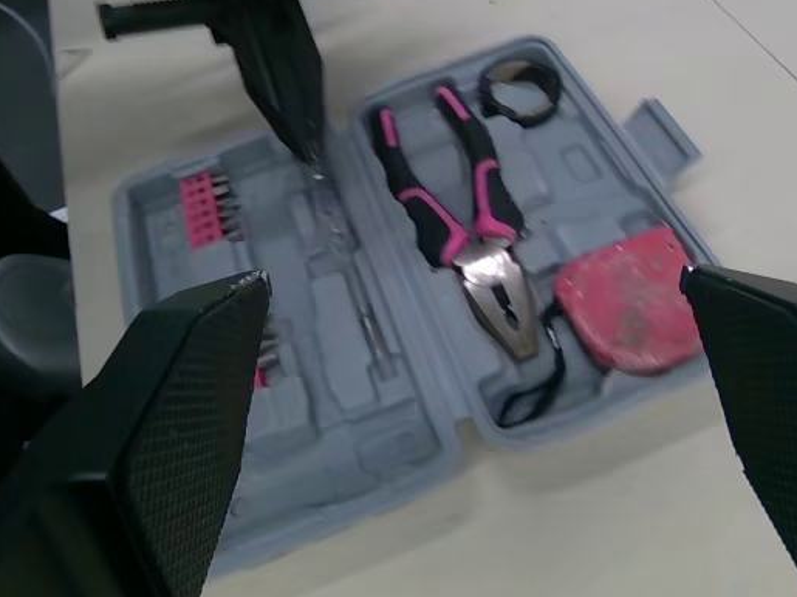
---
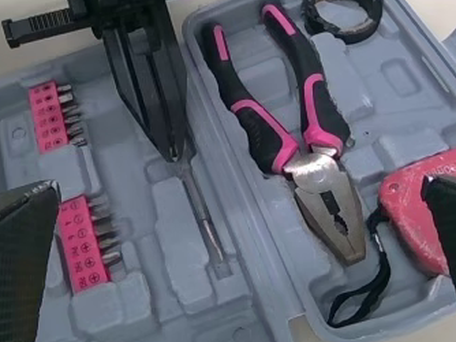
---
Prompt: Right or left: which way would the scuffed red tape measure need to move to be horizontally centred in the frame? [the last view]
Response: Right.

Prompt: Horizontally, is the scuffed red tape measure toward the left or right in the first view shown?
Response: Right.

